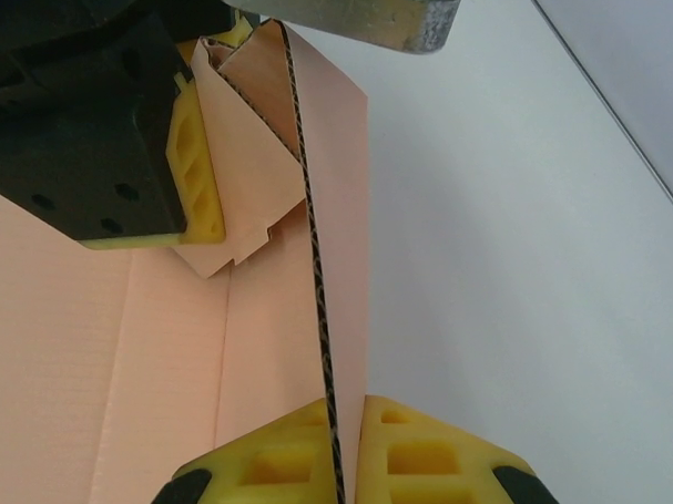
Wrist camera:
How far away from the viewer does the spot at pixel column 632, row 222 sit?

38.0 cm

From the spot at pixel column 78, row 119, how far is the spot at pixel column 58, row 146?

0.8 cm

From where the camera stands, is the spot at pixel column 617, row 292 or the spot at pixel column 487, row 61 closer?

the spot at pixel column 617, row 292

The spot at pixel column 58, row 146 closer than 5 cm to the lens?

no

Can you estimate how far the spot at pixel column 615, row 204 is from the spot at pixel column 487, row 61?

17.5 cm

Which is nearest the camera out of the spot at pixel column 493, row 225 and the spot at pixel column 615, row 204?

the spot at pixel column 493, row 225

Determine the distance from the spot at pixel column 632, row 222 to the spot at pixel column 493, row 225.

16.1 cm

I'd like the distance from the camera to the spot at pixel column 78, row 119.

9.1 cm

